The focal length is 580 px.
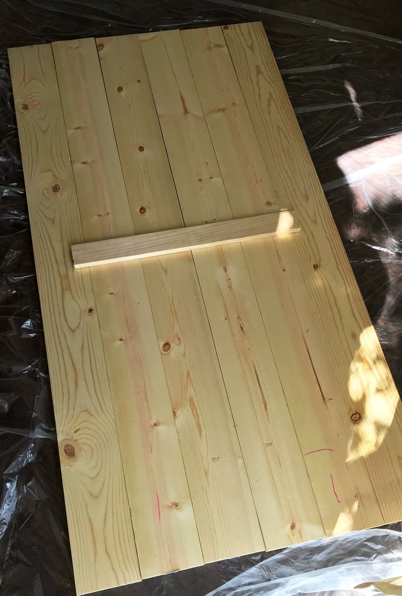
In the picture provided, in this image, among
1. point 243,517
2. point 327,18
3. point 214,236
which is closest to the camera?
point 243,517

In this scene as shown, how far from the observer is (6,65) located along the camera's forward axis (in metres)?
2.91

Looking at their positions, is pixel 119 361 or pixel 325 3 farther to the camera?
pixel 325 3

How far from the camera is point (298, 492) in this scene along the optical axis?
2070 millimetres

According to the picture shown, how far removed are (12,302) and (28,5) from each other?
175cm

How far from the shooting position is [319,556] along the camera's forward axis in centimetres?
212

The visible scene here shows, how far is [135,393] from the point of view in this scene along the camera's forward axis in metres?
2.16

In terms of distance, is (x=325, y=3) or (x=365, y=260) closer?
(x=365, y=260)

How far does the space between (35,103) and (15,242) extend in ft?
2.30

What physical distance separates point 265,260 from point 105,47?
140 cm

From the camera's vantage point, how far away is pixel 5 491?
2.10 metres

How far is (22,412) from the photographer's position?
2.22 meters

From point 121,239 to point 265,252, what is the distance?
61 centimetres

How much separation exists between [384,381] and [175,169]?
1.28 meters

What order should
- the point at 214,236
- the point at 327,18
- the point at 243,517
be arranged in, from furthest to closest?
the point at 327,18 > the point at 214,236 > the point at 243,517

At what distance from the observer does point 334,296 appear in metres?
2.42

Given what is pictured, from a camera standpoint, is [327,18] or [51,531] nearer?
[51,531]

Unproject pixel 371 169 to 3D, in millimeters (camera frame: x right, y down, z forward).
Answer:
(835, -630, 2854)

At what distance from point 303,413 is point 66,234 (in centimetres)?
121

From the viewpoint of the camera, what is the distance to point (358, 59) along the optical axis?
126 inches

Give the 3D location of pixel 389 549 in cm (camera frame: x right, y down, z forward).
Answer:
(69, 92, 214)

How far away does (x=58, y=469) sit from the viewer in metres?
2.16

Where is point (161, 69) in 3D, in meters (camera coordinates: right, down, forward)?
(-0.19, -1.13, 2.86)
